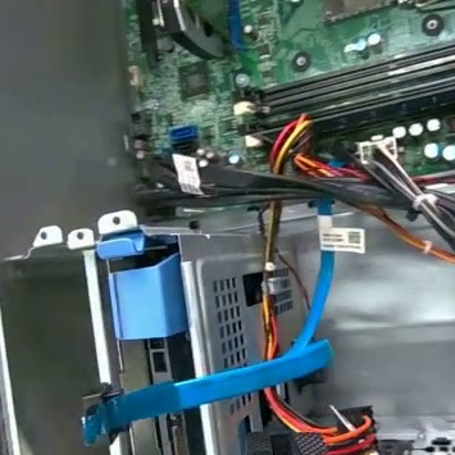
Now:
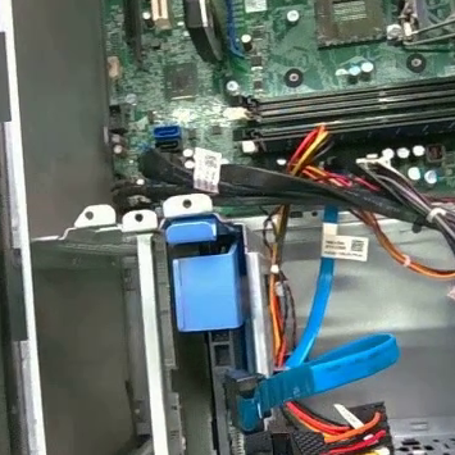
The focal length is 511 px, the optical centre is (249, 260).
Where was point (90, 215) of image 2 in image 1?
[44, 235]
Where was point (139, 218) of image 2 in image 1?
[80, 236]
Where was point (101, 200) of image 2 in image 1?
[122, 206]
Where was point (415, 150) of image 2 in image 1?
[430, 125]
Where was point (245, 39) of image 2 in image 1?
[247, 29]
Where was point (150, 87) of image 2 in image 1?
[168, 90]
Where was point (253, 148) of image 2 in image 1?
[255, 141]
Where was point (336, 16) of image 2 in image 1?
out of view
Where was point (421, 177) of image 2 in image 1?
[438, 154]
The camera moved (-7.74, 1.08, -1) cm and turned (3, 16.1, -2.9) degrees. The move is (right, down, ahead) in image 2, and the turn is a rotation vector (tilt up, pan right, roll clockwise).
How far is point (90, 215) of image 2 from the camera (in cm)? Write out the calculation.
In image 1: (44, 235)
Lens distortion: small
Without the rotation = (44, 235) rotated by (-3, -16.1, 2.9) degrees = (-148, 244)
Shift in x = -148 - 90 = -238 px
Pixels from centre = -148 - 249 = -397 px
Depth = (focal length * move right - pixels from centre * move ahead) / shift = (511 * (-7.74) - (-397) * (-1)) / (-238) = (-3955.14 - 397) / (-238) = -4352.14 / (-238) = 18.3 cm
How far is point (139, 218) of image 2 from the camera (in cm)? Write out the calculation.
In image 1: (80, 236)
Lens distortion: small
Without the rotation = (80, 236) rotated by (-3, -16.1, 2.9) degrees = (-99, 248)
Shift in x = -99 - 139 = -238 px
Pixels from centre = -99 - 249 = -348 px
Depth = (focal length * move right - pixels from centre * move ahead) / shift = (511 * (-7.74) - (-348) * (-1)) / (-238) = (-3955.14 - 348) / (-238) = -4303.14 / (-238) = 18.1 cm
